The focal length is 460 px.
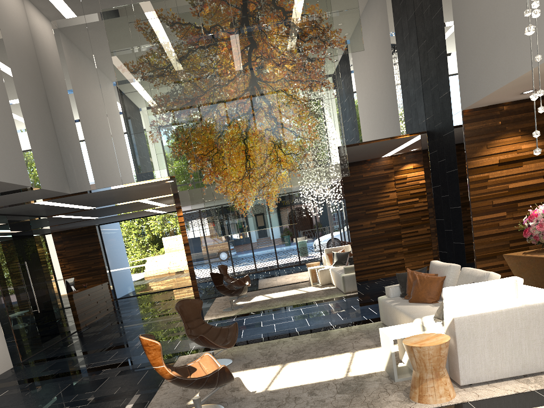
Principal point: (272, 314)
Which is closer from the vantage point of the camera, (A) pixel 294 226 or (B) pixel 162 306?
(A) pixel 294 226

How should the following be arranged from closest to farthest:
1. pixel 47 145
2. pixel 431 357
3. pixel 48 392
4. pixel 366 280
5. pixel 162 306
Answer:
pixel 431 357
pixel 48 392
pixel 47 145
pixel 366 280
pixel 162 306

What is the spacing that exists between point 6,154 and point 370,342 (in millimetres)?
5316

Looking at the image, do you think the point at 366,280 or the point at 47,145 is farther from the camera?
the point at 366,280

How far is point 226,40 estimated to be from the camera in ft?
21.6

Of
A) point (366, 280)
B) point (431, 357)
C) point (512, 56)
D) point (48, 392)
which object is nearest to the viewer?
point (431, 357)

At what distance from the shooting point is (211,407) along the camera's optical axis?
15.2 feet

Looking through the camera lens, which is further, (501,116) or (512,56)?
(501,116)

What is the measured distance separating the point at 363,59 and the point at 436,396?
240 inches

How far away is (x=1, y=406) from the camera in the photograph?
6.01m

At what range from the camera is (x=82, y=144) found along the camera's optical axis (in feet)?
25.1

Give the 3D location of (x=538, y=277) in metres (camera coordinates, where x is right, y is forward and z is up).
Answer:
(3.79, 6.51, 0.52)

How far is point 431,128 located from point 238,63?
10.8 feet

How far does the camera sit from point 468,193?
6632 millimetres

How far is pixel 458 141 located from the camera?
6.66 meters

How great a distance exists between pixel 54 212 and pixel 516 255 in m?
9.21

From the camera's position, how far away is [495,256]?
6801 mm

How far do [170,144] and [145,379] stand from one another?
3.47 meters

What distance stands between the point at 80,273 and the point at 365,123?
1259 cm

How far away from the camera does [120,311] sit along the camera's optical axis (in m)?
13.7

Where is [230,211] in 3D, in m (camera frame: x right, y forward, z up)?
(-0.63, 7.02, 1.58)

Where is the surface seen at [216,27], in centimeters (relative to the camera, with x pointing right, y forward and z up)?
(-79, 655, 409)

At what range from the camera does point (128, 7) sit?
21.2ft
